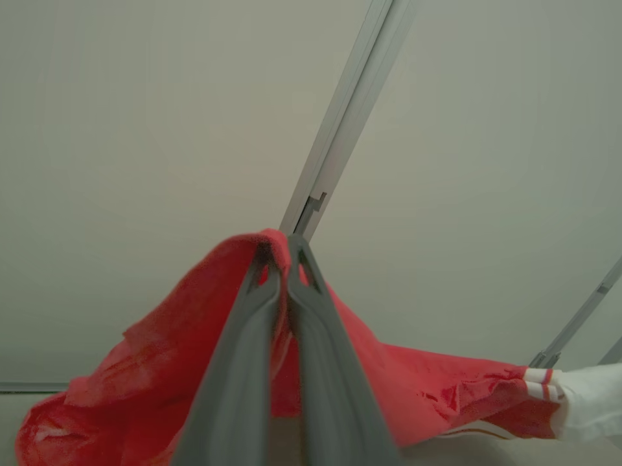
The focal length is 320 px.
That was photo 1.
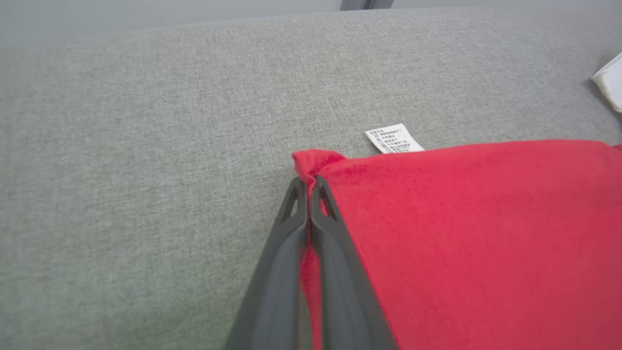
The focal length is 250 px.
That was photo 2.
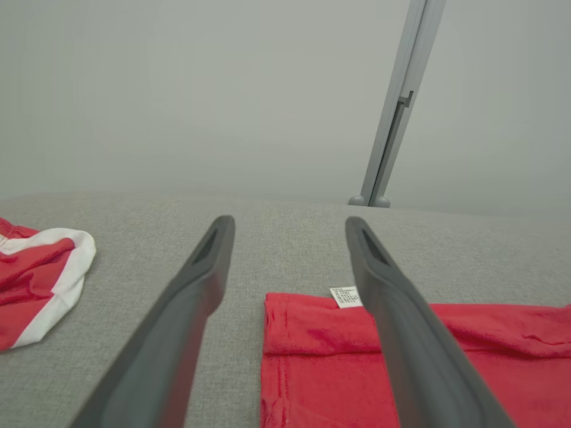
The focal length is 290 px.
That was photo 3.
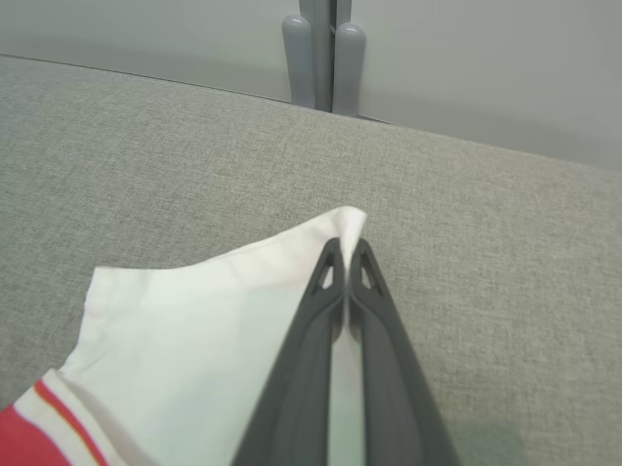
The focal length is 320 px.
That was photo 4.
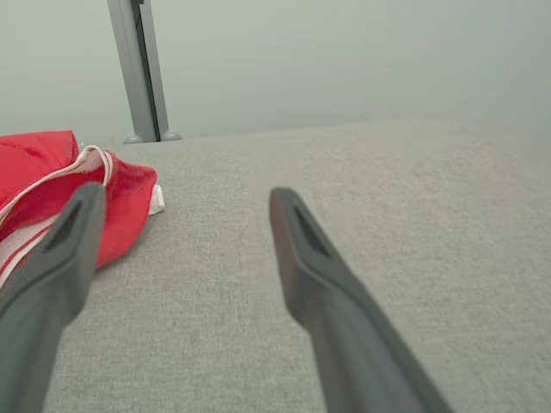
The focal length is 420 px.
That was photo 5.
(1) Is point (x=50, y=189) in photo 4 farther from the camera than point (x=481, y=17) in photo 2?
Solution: no
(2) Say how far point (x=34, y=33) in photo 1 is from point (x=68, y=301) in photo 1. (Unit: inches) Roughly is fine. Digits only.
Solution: 13
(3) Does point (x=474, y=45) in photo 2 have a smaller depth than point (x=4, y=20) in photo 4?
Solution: yes
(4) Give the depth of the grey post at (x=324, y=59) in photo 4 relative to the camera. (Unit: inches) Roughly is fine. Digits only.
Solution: 18
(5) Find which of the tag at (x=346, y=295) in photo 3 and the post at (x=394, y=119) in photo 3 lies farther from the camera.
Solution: post
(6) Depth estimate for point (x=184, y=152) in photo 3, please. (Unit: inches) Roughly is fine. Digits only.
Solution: 26
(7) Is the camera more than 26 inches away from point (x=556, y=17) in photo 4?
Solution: no
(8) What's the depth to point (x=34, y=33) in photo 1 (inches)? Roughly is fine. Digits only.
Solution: 11
